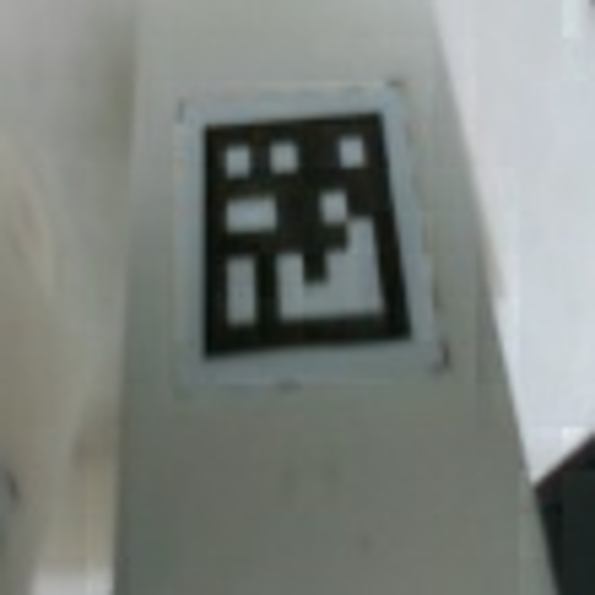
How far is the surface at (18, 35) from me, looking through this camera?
13.5 centimeters
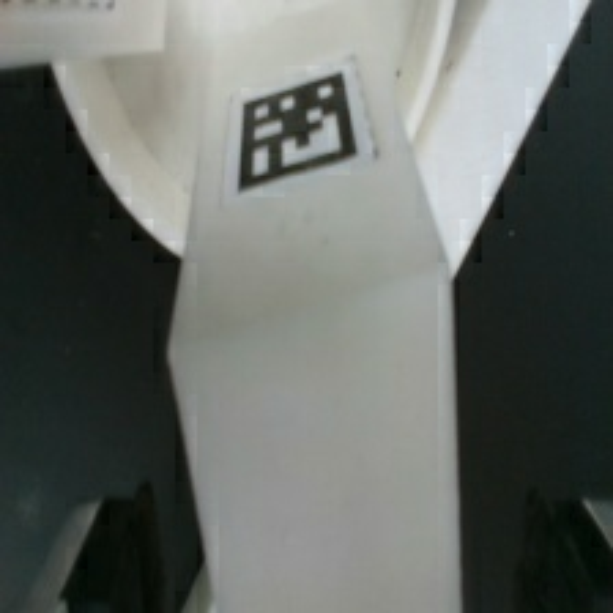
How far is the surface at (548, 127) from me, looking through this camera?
13.9 centimeters
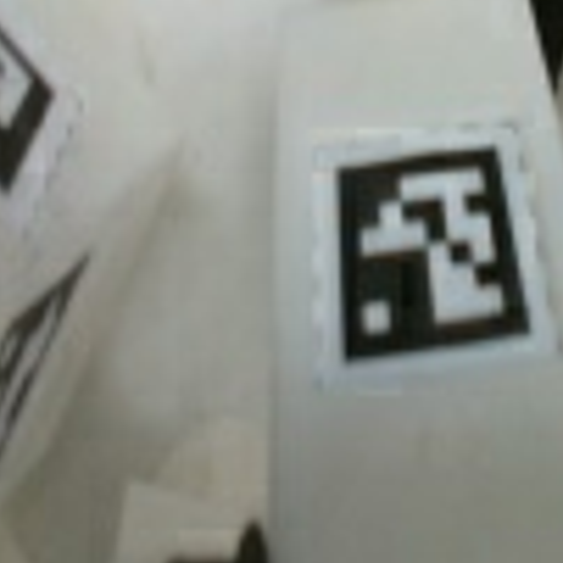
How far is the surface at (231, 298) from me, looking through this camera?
16.3 centimeters
